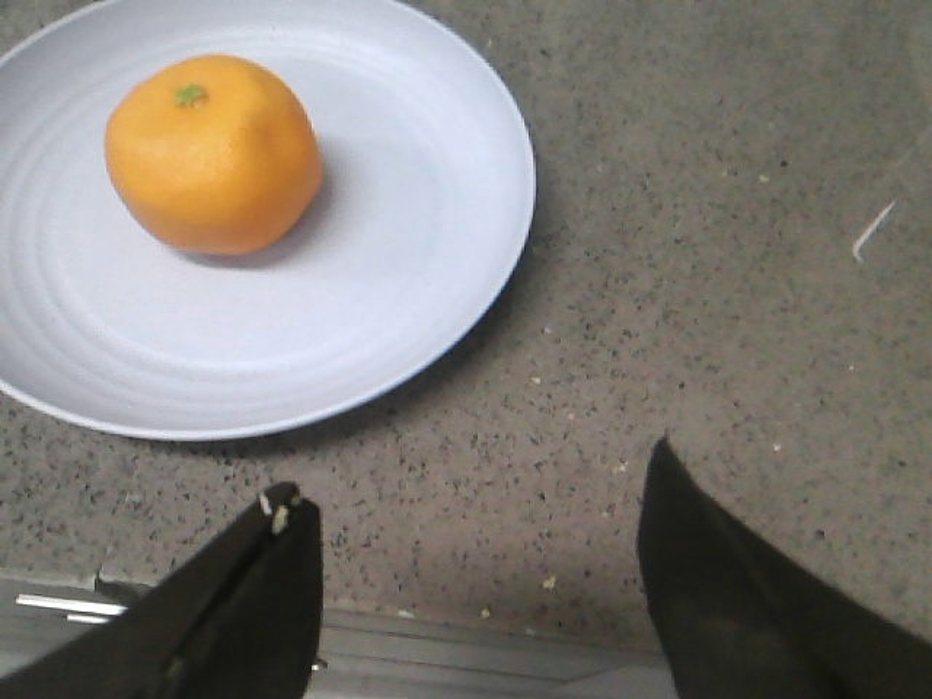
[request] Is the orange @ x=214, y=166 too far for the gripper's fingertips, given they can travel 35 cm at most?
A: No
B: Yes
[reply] A
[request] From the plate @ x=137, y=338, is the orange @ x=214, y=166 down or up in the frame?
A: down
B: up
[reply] B
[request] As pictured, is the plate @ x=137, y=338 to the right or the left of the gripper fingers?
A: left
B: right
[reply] A
